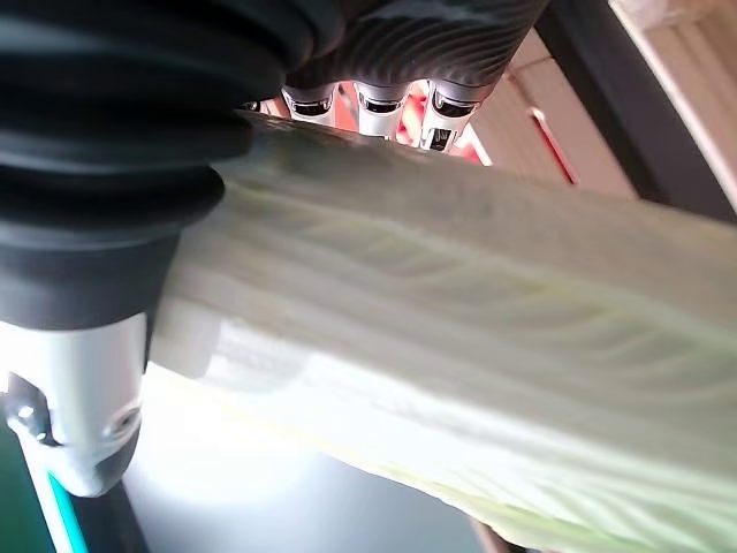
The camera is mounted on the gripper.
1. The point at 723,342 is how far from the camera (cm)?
Maybe 6.9 cm.
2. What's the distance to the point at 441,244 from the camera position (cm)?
7.7 cm.
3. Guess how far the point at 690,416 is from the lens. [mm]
Roughly 70 mm from the viewpoint.
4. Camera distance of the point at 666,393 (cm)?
Roughly 7.1 cm.
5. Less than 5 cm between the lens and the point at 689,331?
No
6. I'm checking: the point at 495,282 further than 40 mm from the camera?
Yes
